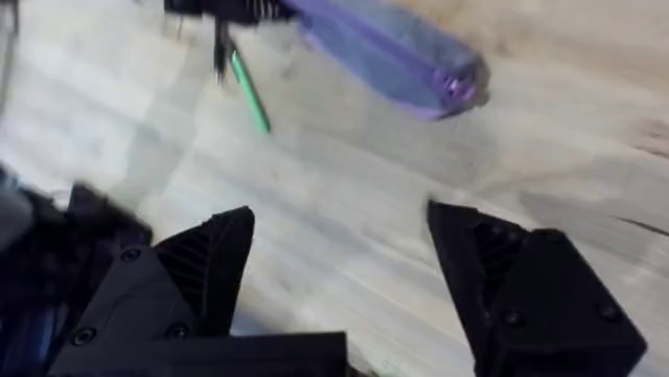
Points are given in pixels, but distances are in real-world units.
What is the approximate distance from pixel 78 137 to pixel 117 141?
106 millimetres

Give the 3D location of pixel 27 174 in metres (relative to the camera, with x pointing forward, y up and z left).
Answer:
(0.740, 0.017, 0.605)

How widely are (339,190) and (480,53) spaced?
20.8cm

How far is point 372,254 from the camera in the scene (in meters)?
0.433

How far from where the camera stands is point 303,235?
47.2 centimetres

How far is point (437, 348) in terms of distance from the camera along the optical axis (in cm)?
40.5

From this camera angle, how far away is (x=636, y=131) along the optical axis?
12.80 inches

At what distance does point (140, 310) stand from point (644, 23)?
0.417m

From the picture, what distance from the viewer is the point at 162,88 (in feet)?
1.877

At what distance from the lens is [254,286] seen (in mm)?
508

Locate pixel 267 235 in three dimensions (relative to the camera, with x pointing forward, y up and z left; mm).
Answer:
(496, -68, 94)

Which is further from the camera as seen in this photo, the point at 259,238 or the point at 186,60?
the point at 186,60

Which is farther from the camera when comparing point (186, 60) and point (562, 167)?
point (186, 60)

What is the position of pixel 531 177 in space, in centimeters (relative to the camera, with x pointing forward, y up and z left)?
(36.1, 0.5, -18.1)

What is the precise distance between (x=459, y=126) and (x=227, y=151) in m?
0.305

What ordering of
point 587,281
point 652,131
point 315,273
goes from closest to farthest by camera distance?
point 587,281 < point 652,131 < point 315,273

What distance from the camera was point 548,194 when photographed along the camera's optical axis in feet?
1.164

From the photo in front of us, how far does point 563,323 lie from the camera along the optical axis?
103 millimetres

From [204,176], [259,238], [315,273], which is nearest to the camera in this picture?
[315,273]

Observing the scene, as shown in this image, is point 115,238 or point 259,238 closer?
point 259,238

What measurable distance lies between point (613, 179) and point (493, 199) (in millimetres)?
99

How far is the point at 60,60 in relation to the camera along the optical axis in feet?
2.243

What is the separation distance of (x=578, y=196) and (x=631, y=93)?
0.097 metres
